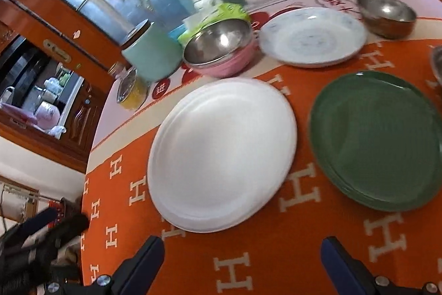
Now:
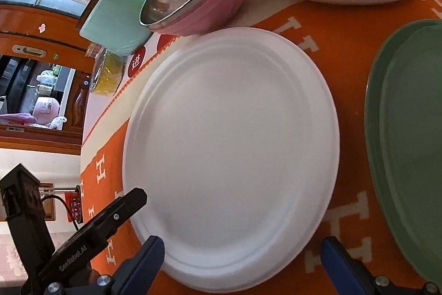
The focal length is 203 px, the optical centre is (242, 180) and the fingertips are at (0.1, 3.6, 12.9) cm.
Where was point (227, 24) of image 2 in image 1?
[238, 74]
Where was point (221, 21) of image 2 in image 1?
[235, 71]
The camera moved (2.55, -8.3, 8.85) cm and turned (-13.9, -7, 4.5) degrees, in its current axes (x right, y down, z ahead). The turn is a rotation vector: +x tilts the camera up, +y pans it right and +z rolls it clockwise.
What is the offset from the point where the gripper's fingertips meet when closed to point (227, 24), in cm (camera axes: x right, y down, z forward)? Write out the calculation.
In image 1: (238, 74)
Lens distortion: too large to triangulate
Depth by eye ~ 16.4 cm
Right of the camera ~ -1.6 cm
Down from the camera ~ -16.2 cm
Offset = (right, down, depth) - fingertips = (-1.6, -16.2, 16.4) - (0.1, 3.6, 12.9) = (-1.7, -19.8, 3.5) cm
If I closed now, would that point be between the fingertips? no
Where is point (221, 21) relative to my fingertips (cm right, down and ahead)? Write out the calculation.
In image 1: (235, 71)
Lens distortion: too large to triangulate
Depth by eye ~ 14.9 cm
Right of the camera ~ -2.0 cm
Down from the camera ~ -15.3 cm
Offset = (right, down, depth) - fingertips = (-2.0, -15.3, 14.9) - (0.1, 3.6, 12.9) = (-2.1, -18.9, 2.0) cm
If I closed now, would that point be between the fingertips? no
